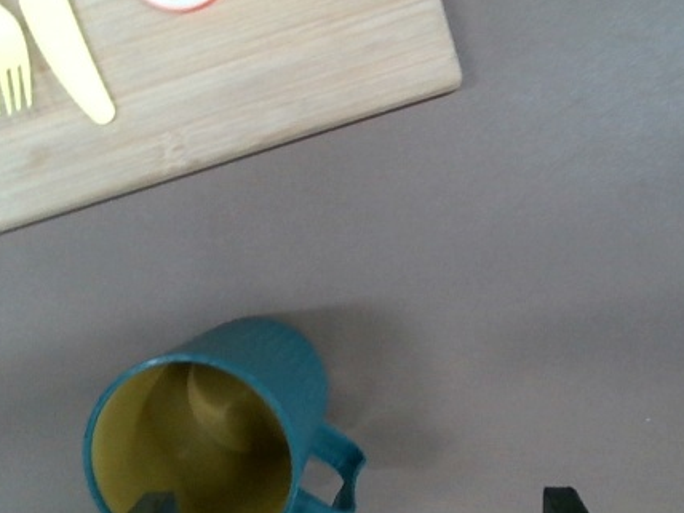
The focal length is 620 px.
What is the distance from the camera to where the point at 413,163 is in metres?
0.308

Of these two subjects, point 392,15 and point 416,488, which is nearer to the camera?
point 392,15

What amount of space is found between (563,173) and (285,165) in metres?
0.139

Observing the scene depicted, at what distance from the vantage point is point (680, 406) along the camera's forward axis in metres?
0.296

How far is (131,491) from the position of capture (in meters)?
0.255

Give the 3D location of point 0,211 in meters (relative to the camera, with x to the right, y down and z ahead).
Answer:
(-0.168, -0.022, 0.323)

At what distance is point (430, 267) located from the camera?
310 millimetres

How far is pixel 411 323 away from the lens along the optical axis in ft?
1.027

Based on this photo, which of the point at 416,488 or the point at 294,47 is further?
the point at 416,488

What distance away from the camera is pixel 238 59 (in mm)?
299

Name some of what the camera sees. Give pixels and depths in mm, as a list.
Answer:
- cup [208,451]: 316 mm

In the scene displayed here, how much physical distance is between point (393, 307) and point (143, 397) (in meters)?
0.124

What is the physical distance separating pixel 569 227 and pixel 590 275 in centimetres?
2.6

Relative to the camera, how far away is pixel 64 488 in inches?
13.62

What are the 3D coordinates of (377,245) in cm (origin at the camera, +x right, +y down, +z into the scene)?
(1.8, -0.6, 31.3)

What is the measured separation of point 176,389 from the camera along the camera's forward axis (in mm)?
316

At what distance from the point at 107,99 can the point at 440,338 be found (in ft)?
0.651
